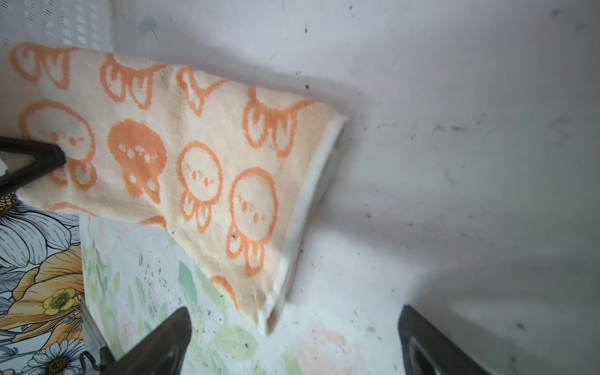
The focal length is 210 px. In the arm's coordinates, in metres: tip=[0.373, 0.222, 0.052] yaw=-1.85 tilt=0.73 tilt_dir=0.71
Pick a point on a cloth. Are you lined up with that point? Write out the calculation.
Cloth: pixel (201, 155)
Going straight down, the gripper lands at: (329, 285)
Offset right in the picture ≈ -0.086 m
Offset up in the picture ≈ 0.073 m
Picture right, in the arm's axes = (cos(yaw), sin(yaw)) = (cos(-1.85), sin(-1.85)) = (-0.276, -0.961)
Picture up, in the arm's axes = (-sin(yaw), cos(yaw)) = (0.961, -0.276)
Move = offset right * picture right + offset up * picture up = -0.086 * (-0.276, -0.961) + 0.073 * (0.961, -0.276) = (0.094, 0.062) m
Goal = tip + move = (0.373, 0.222) + (0.094, 0.062) = (0.467, 0.284) m
Distance to move = sqrt(0.094^2 + 0.062^2) = 0.113 m
Lined up (within 0.02 m)? 0.113 >= 0.02, so no
